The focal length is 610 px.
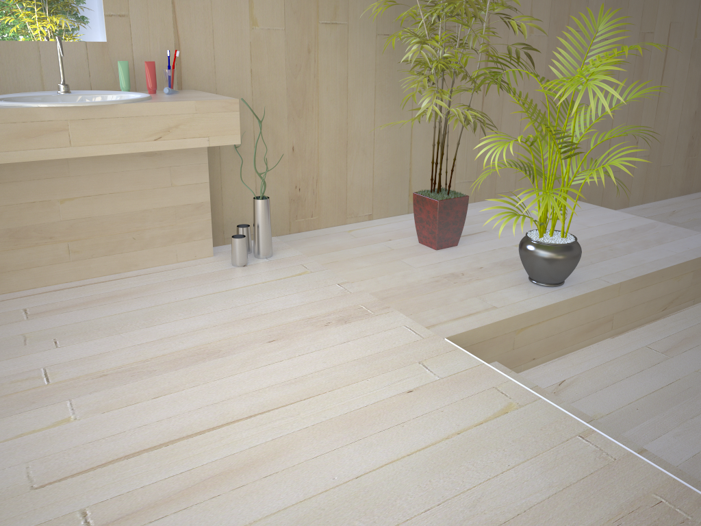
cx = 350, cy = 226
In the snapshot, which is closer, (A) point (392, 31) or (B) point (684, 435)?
(B) point (684, 435)

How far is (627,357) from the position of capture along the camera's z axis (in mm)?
2552

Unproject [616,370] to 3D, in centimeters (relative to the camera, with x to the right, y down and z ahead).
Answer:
(107, 58, 244)

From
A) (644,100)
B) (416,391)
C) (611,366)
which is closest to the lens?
(416,391)

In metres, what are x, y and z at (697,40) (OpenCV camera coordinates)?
(2.79, -1.49, 4.87)

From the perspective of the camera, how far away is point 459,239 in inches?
122

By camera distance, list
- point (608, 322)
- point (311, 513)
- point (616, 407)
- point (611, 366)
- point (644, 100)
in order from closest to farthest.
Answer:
1. point (311, 513)
2. point (616, 407)
3. point (611, 366)
4. point (608, 322)
5. point (644, 100)

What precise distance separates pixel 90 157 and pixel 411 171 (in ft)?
5.96

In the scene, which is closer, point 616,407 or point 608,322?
point 616,407

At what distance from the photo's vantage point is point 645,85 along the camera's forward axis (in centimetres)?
464

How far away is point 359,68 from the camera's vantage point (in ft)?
10.6

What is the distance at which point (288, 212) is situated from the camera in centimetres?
323

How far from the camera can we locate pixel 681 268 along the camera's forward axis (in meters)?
2.91

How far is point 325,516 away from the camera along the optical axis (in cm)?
132

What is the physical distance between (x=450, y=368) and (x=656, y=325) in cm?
144

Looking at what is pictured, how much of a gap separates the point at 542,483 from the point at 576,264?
129cm

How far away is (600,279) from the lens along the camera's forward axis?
105 inches

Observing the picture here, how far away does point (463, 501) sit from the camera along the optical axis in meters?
1.37

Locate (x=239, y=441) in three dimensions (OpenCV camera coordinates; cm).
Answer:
(-29, 56, 157)

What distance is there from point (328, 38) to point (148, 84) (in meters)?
0.99

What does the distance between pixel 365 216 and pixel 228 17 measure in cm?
133

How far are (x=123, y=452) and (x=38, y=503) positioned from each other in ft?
0.71

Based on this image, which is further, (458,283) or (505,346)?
(458,283)
